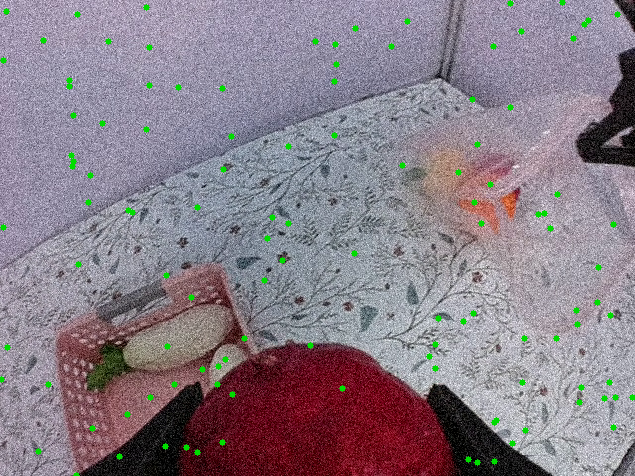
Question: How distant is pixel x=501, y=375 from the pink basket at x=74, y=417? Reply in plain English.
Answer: The distance separating the pink basket at x=74, y=417 and pixel x=501, y=375 is roughly 0.445 metres.

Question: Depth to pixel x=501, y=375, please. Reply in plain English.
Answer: As far as I can tell, pixel x=501, y=375 is 0.314 metres from the camera.

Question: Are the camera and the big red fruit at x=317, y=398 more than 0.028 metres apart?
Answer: yes

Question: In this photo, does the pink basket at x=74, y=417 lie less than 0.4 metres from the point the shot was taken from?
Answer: yes

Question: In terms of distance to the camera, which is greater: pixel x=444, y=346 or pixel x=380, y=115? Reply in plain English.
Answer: In terms of distance to the camera, between pixel x=444, y=346 and pixel x=380, y=115 the larger belongs to pixel x=380, y=115.

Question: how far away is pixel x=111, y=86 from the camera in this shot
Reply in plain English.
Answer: From where the picture was taken, pixel x=111, y=86 is about 0.366 metres away.

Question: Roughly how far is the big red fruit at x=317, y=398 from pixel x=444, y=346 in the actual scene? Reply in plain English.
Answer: The real-world distance between the big red fruit at x=317, y=398 and pixel x=444, y=346 is approximately 0.326 metres.

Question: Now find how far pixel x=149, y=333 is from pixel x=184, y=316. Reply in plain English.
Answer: The real-world distance between pixel x=184, y=316 and pixel x=149, y=333 is approximately 0.043 metres.

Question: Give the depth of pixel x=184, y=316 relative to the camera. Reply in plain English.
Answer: The distance from the camera to pixel x=184, y=316 comes out to 0.321 metres.

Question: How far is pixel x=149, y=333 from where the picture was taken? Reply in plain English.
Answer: The image puts pixel x=149, y=333 at a depth of 0.312 metres.

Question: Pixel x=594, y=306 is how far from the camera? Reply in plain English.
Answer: From the lens, pixel x=594, y=306 is about 0.344 metres away.

